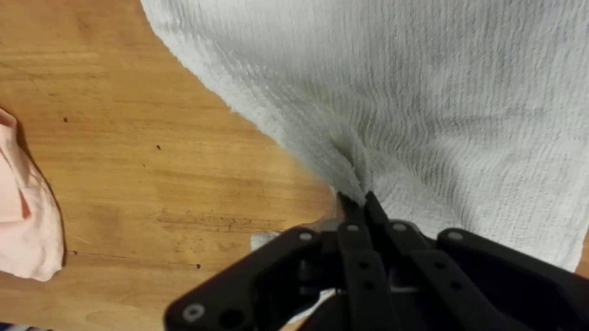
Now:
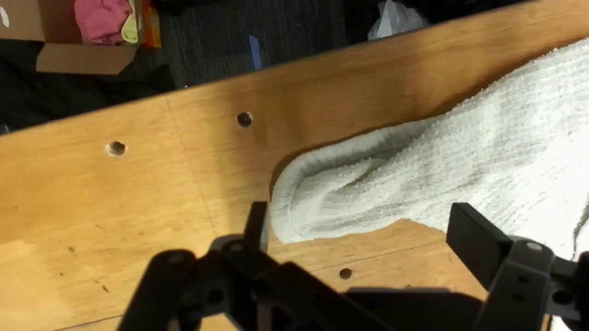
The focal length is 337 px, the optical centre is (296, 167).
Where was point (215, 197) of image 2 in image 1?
out of view
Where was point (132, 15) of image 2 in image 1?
out of view
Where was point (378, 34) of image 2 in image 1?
out of view
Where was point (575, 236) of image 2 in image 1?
out of view
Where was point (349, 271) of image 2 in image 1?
out of view
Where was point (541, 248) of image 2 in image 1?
on the gripper
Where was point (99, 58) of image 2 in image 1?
out of view
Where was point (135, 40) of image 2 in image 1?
out of view
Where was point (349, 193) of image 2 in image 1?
out of view
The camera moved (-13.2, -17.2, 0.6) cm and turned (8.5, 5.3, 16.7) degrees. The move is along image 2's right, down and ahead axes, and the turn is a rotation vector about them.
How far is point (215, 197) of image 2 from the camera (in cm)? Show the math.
Same point in image 1: out of view, so can't triangulate
Depth: about 22.1 cm
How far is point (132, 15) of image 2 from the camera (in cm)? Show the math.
Same point in image 1: out of view, so can't triangulate
Depth: about 88.9 cm
